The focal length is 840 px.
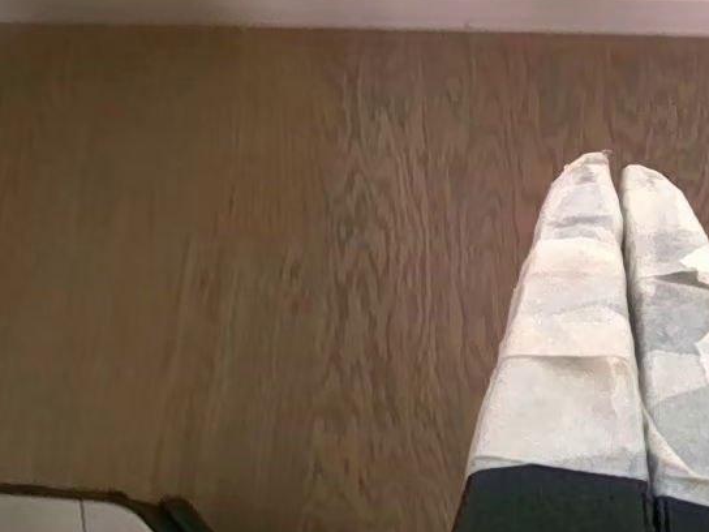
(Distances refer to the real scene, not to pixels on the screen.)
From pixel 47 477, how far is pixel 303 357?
22.8cm

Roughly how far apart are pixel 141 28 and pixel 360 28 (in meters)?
0.22

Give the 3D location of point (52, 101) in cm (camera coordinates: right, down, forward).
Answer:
(-28.1, -16.1, 88.8)

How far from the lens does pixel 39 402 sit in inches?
31.37

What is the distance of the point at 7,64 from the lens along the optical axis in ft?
2.98

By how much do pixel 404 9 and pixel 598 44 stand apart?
0.637ft

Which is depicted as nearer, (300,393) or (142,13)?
(300,393)

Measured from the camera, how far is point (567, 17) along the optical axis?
0.79m

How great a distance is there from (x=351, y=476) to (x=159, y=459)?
0.16 meters

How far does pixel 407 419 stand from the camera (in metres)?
0.73

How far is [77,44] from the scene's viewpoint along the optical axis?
0.90m

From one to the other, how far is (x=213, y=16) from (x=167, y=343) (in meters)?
0.33

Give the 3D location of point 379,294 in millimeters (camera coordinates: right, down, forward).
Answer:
(28, 25, 768)

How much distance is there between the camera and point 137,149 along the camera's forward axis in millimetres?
856

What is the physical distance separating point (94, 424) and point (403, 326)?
0.892 feet

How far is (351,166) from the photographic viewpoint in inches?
31.92

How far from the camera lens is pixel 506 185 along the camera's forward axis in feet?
2.55

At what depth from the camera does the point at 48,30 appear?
2.999 feet

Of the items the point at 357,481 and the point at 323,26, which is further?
the point at 323,26

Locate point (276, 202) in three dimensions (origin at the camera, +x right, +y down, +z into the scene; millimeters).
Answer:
(-65, -59, 813)

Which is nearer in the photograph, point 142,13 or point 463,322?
point 463,322
